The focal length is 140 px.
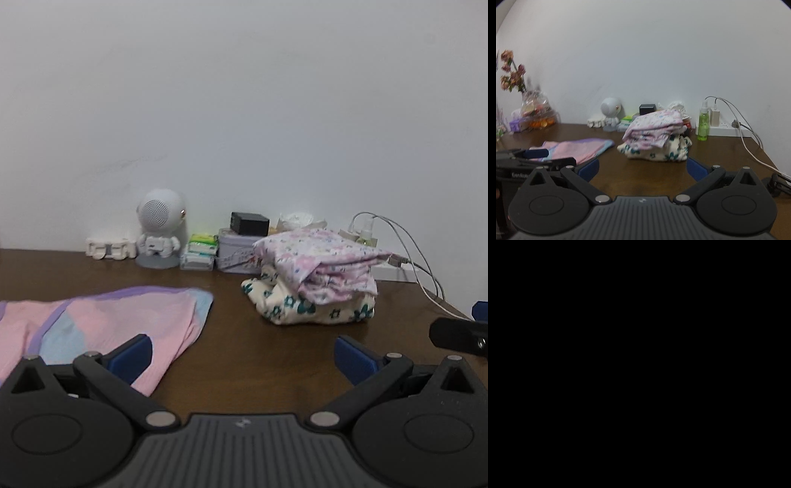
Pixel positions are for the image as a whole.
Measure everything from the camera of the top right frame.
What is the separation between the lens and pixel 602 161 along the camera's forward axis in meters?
0.338

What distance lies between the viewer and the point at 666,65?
466 mm

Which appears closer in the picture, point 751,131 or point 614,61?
point 751,131

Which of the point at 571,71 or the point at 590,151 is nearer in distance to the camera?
the point at 590,151

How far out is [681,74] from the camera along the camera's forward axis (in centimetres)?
45.9

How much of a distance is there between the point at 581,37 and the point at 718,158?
0.747 meters

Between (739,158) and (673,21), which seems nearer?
(739,158)

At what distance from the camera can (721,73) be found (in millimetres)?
407

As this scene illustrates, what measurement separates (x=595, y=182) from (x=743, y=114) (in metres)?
0.523

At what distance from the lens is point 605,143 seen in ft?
1.364

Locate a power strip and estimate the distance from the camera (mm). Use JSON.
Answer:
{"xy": [728, 129], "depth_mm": 408}

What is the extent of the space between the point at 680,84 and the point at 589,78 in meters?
0.414

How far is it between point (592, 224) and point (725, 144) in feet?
1.400

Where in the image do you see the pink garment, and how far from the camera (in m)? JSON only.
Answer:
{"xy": [579, 147], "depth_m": 0.384}

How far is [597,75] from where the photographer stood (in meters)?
0.573

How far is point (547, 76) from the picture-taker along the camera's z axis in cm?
67.6

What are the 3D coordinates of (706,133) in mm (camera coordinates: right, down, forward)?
(200, 28, 410)

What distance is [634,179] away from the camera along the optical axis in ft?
0.879

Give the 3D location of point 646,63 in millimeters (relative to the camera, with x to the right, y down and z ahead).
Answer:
(12, -235, 488)

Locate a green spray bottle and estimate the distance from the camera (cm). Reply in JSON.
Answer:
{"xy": [703, 123], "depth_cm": 40.7}
